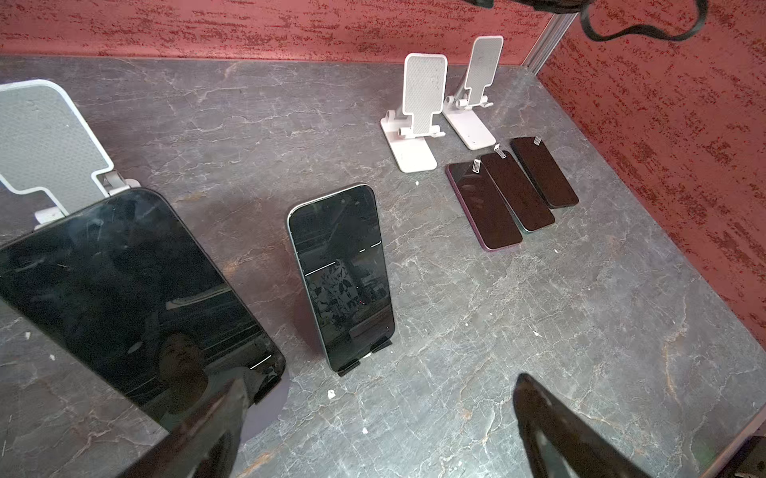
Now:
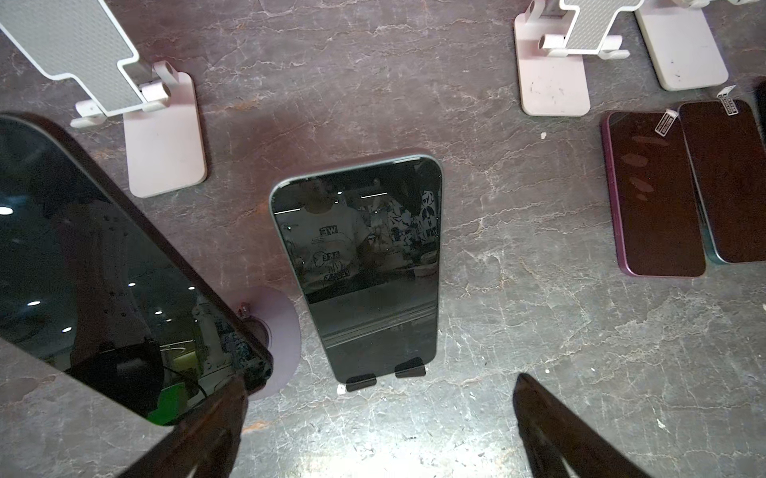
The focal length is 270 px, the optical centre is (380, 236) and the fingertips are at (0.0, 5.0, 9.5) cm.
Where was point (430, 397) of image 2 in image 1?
[400, 372]
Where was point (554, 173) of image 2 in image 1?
[430, 203]
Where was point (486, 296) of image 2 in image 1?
[415, 288]
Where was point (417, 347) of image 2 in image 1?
[382, 327]
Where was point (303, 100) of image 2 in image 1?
[246, 185]
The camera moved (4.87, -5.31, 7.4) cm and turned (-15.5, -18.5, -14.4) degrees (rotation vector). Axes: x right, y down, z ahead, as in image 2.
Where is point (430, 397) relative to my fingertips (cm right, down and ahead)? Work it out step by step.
Same point in image 1: (400, 372)
Lens distortion: small
Corrected for the turn = (400, 372) rotated by (15.5, 18.5, 14.4) degrees = (461, 306)
Parallax in y = 306 − 397 = -91 px
Pixels from centre = 306 − 236 = 70 px
Depth = (focal length × move down − pixels from centre × move ahead) / parallax = (270 × (-5.31) − 70 × 7.4) / (-91) = (-1433.7 − 518) / (-91) = -1951.7 / (-91) = 21.4 cm
Right of the camera ≈ 4.0 cm
Down from the camera ≈ 12.0 cm
Offset = (right, down, depth) − fingertips = (4.0, 12.0, 21.4) − (0.0, 5.0, 9.5) = (4.0, 7.0, 11.9) cm
Would closing now pinch that exact spot? no
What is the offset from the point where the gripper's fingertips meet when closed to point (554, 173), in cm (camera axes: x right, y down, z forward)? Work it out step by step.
Same point in image 1: (430, 203)
Lens distortion: small
Corrected for the turn = (430, 203) rotated by (15.5, 18.5, 14.4) degrees = (556, 144)
Parallax in y = 144 − 173 = -29 px
Pixels from centre = 144 − 236 = -92 px
Depth = (focal length × move down − pixels from centre × move ahead) / parallax = (270 × (-5.31) − (-92) × 7.4) / (-29) = (-1433.7 − (-680.8)) / (-29) = -752.9 / (-29) = 26.0 cm
Right of the camera ≈ 16.9 cm
Down from the camera ≈ -5.7 cm
Offset = (right, down, depth) − fingertips = (16.9, -5.7, 26.0) − (0.0, 5.0, 9.5) = (16.9, -10.7, 16.5) cm
Would closing now pinch that exact spot? no
